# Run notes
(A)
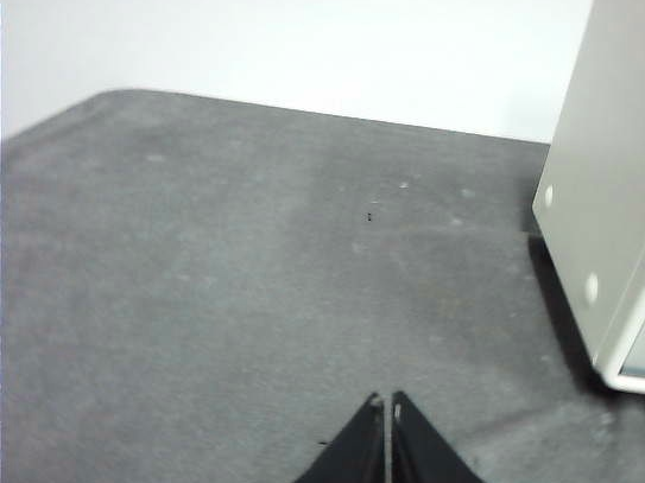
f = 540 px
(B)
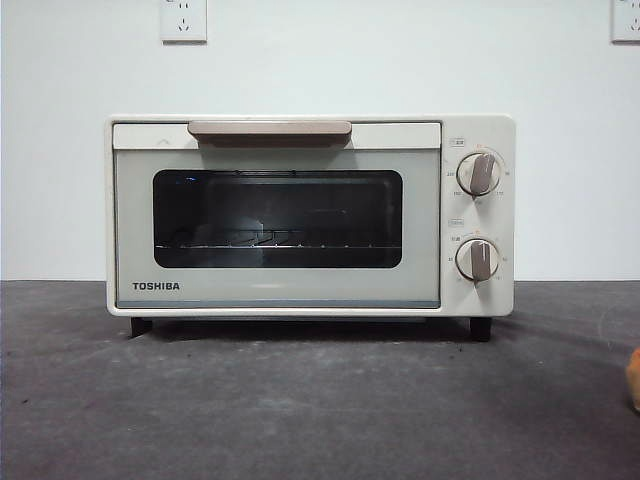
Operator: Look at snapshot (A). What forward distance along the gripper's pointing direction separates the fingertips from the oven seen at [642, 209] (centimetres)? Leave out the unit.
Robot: 14.6
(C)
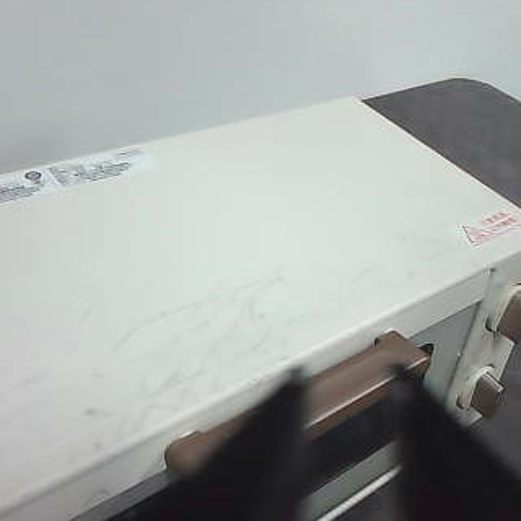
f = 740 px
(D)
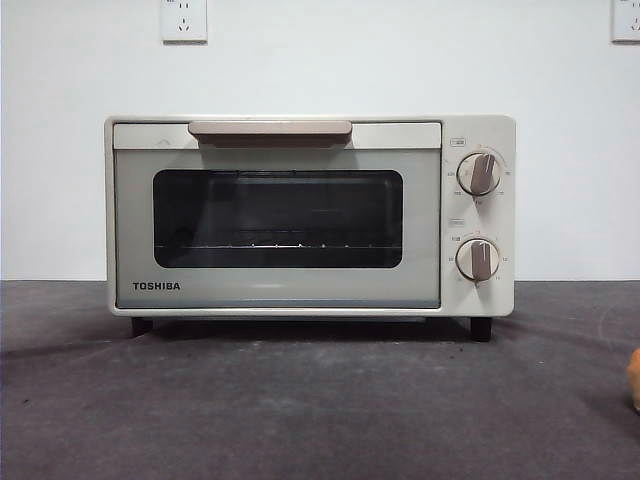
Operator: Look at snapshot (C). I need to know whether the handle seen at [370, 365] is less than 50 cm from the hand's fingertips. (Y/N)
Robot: Y
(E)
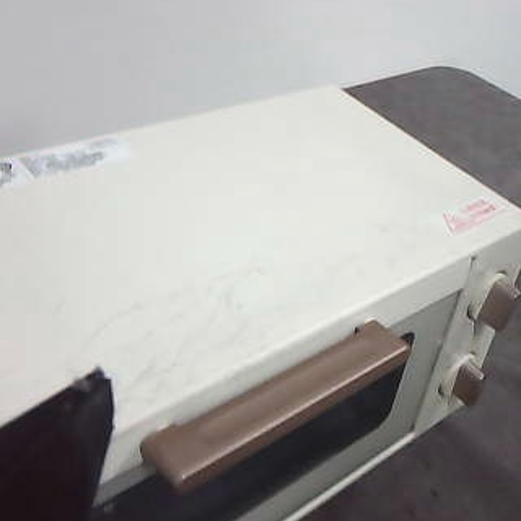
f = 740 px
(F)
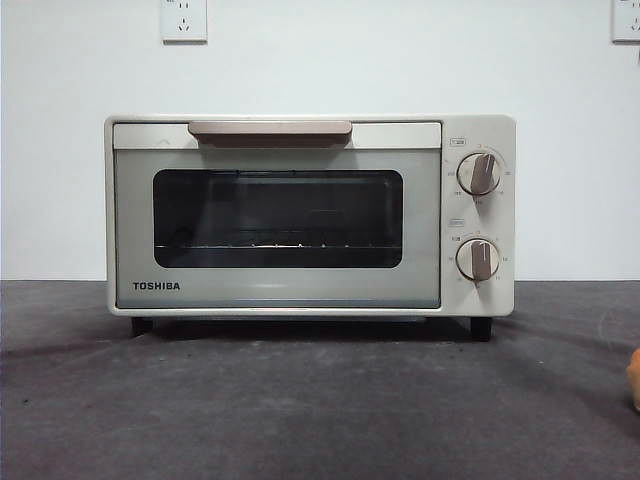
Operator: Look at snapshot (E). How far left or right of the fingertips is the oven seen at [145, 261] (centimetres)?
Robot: left: 10.5
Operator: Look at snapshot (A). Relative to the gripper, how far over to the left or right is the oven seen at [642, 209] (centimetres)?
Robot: right: 11.8
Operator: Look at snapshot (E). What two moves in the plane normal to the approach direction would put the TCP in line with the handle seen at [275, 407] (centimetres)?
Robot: left: 3.4 / down: 12.4
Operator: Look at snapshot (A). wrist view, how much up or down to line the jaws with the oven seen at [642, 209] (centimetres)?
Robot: up: 1.3
